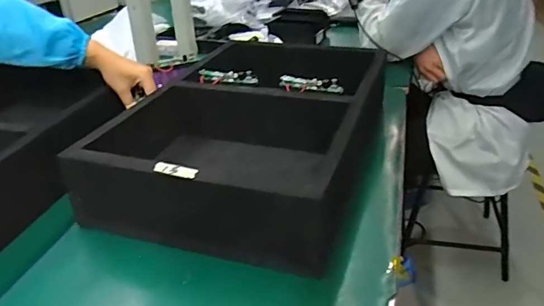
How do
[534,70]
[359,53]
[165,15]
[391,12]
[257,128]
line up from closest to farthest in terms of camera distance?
[257,128]
[359,53]
[391,12]
[534,70]
[165,15]

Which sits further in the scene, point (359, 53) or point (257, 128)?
point (359, 53)

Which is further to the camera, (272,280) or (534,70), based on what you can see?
(534,70)

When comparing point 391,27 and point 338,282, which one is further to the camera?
point 391,27

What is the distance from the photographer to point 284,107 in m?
0.750

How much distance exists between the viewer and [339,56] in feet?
2.887

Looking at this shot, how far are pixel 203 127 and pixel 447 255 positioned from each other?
1.077m

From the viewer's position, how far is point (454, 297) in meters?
1.464

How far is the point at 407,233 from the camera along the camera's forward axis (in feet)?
4.971

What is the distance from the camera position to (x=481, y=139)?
1191mm

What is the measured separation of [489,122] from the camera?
1.171 m

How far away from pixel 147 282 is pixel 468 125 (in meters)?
0.969

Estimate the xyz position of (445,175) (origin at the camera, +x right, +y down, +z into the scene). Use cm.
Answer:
(48.6, 6.2, 123.4)

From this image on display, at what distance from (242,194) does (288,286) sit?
4.79 inches

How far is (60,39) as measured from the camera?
0.733 m

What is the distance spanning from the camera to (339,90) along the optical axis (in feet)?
2.545

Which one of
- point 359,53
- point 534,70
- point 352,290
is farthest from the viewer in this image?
point 534,70

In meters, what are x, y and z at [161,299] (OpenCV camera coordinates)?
(-0.131, 0.173, 0.524)

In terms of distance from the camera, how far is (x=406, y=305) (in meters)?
1.359

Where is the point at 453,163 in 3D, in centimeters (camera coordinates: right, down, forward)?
(50.0, 3.0, 121.8)

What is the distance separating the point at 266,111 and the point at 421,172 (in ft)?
3.298

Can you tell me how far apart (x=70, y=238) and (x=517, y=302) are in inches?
54.61

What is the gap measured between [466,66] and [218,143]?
2.318 ft
